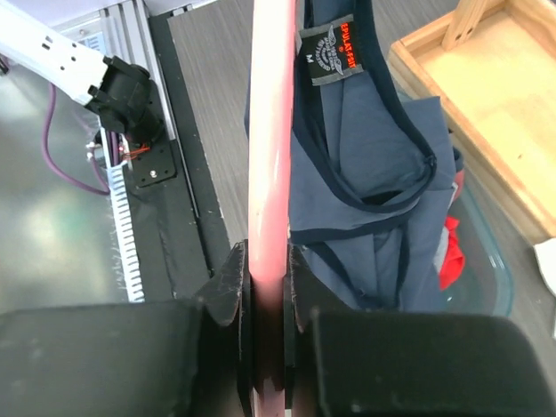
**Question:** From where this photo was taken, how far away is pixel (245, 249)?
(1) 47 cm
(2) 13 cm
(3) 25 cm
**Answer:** (2)

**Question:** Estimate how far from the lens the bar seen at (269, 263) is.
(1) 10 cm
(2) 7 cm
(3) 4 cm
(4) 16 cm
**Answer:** (1)

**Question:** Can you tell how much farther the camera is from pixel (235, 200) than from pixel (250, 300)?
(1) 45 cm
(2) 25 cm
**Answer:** (1)

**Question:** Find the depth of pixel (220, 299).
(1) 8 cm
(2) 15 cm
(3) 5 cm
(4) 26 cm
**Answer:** (1)

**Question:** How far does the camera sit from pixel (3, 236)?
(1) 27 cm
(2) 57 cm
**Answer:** (2)

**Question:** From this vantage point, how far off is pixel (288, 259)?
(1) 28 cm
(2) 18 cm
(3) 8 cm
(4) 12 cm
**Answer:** (4)

